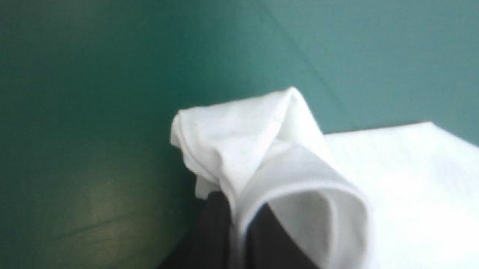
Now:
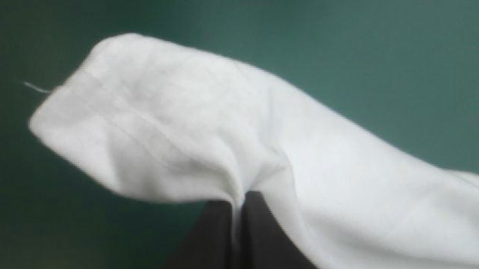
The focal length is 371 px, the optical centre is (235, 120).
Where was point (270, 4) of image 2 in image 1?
out of view
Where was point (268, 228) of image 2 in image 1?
on the gripper
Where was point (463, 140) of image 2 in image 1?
out of view
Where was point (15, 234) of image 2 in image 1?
out of view
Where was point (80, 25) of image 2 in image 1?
out of view
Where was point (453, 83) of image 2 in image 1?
out of view
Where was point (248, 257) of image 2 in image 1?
on the gripper
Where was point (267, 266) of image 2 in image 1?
on the gripper
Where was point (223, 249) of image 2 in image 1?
on the gripper
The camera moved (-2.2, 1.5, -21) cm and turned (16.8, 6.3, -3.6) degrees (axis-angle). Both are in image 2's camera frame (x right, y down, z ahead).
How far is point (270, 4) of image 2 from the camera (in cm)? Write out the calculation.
In image 1: out of view, so can't triangulate
Estimated depth ≈ 39.8 cm
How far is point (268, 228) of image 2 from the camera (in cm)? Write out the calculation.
In image 1: it moves with the camera, so can't triangulate
Estimated depth ≈ 9.1 cm
